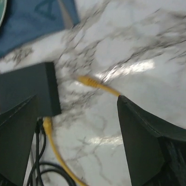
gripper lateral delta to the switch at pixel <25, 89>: Left: 0.108 meters.
